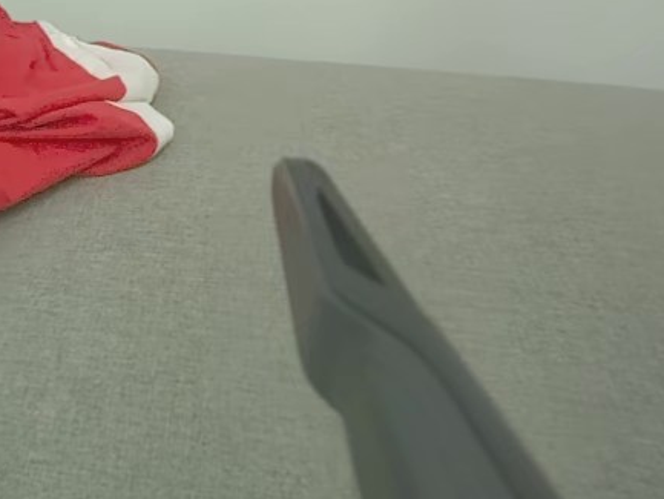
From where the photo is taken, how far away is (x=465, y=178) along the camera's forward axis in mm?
379

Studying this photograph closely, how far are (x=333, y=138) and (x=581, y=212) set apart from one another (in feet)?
0.38

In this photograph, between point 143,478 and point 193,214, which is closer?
point 143,478

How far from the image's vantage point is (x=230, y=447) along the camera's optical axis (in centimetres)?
24.1

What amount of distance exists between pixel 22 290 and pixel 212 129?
15.1 cm

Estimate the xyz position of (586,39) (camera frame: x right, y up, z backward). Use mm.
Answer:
(210, 180, -688)

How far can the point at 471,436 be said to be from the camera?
0.08 m

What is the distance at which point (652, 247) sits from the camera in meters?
0.35

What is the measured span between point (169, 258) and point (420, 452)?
230mm

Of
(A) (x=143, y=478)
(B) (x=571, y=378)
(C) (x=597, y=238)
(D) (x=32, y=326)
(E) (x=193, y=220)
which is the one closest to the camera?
(A) (x=143, y=478)

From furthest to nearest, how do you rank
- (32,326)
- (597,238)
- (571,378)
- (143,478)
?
(597,238) > (571,378) > (32,326) > (143,478)

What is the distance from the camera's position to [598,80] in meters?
0.71

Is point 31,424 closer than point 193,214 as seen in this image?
Yes

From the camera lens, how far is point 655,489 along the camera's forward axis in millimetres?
261

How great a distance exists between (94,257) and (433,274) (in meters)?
0.13

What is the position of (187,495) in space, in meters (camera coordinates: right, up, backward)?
(-0.042, -0.073, -0.226)

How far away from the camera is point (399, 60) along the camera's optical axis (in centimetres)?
68.1

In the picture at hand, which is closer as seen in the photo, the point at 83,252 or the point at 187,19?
the point at 83,252

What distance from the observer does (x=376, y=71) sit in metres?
0.49

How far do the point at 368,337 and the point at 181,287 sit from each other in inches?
8.12

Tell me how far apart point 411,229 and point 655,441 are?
0.375ft

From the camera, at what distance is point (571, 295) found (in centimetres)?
32.0

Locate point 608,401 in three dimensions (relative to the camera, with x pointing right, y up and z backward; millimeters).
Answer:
(88, -49, -283)
